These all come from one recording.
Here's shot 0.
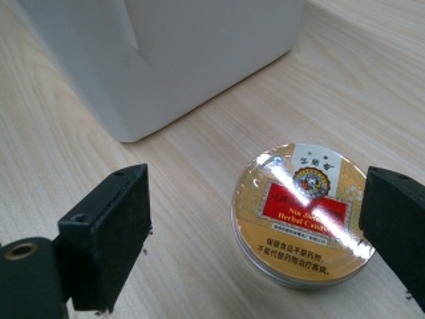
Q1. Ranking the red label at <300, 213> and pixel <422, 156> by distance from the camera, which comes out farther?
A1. Depth comparison of the red label at <300, 213> and pixel <422, 156>: the farther is pixel <422, 156>.

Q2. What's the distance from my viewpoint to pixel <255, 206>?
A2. Along the camera's viewing axis, pixel <255, 206> is 137 millimeters out.

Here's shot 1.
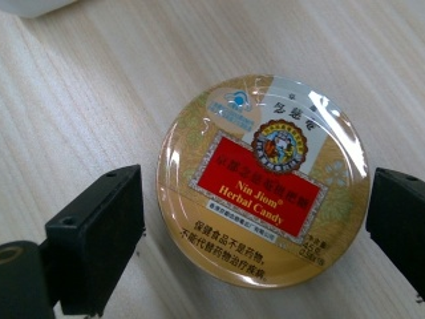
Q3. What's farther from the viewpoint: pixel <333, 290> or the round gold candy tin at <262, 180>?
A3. Depth comparison of pixel <333, 290> and the round gold candy tin at <262, 180>: the farther is pixel <333, 290>.

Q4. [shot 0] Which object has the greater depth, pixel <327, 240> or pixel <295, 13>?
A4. Between pixel <327, 240> and pixel <295, 13>, the greater distance from the camera belongs to pixel <295, 13>.

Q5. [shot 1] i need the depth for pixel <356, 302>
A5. The range from the camera to pixel <356, 302> is 114 millimeters.

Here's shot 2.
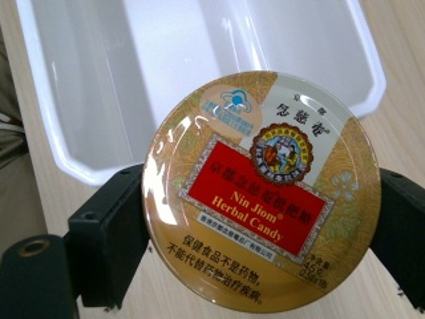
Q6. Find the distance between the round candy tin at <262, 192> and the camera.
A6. The depth of the round candy tin at <262, 192> is 79 millimeters.

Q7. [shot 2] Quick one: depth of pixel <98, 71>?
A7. Along the camera's viewing axis, pixel <98, 71> is 285 millimeters out.

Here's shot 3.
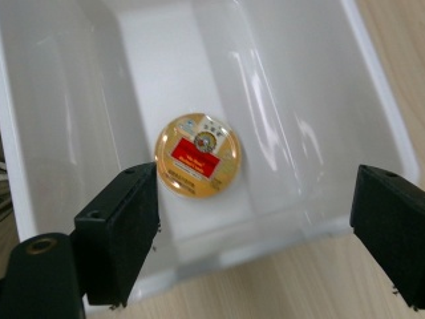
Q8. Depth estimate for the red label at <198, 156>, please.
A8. The range from the camera to the red label at <198, 156> is 243 millimeters.

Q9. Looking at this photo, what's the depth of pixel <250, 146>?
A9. In this image, the depth of pixel <250, 146> is roughly 267 millimeters.

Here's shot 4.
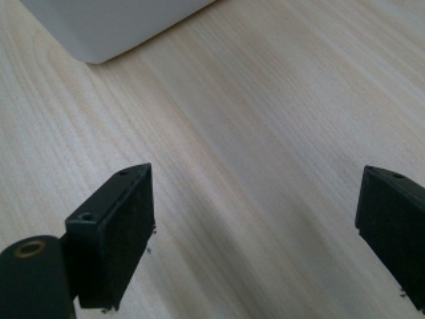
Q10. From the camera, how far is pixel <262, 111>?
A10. Looking through the camera, pixel <262, 111> is about 141 millimeters away.

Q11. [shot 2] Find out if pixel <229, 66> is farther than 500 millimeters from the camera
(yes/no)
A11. no

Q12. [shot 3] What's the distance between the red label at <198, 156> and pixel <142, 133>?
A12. The distance from the red label at <198, 156> to pixel <142, 133> is 61 millimeters.

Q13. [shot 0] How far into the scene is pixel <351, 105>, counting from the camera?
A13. From the lens, pixel <351, 105> is about 199 millimeters away.

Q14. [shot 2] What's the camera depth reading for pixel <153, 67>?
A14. Pixel <153, 67> sits 289 millimeters from the camera.

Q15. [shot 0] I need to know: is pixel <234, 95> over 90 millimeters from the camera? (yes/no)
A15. yes

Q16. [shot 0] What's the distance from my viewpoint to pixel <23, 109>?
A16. From the lens, pixel <23, 109> is about 215 millimeters away.

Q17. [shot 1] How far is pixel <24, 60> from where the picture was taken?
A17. The distance from the camera to pixel <24, 60> is 123 millimeters.

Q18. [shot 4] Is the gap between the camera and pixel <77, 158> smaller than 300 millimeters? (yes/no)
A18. yes

